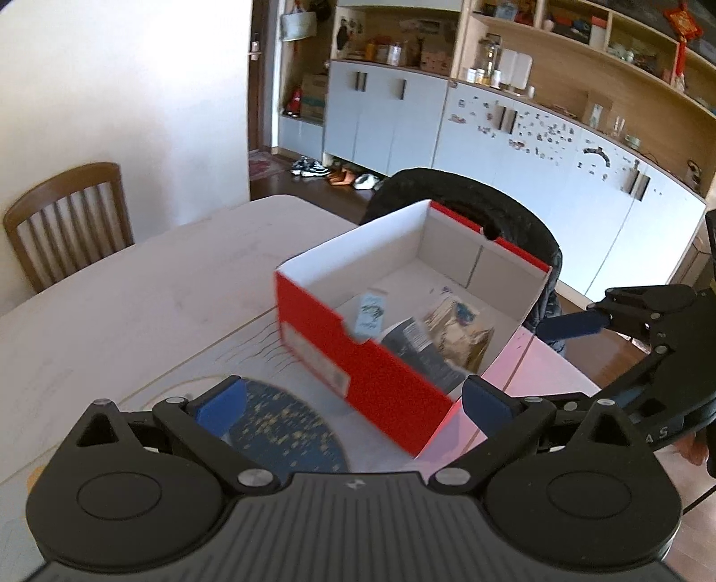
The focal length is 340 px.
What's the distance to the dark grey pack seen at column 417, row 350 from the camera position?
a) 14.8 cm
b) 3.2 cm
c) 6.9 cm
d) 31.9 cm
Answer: d) 31.9 cm
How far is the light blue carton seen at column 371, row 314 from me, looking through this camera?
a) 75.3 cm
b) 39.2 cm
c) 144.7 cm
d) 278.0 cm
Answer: b) 39.2 cm
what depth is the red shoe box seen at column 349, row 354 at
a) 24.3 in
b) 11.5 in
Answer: b) 11.5 in
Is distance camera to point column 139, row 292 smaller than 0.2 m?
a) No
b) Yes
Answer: a) No
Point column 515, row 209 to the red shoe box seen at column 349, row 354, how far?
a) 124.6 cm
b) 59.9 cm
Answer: b) 59.9 cm
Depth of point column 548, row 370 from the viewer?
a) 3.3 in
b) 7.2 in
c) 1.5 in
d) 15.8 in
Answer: d) 15.8 in
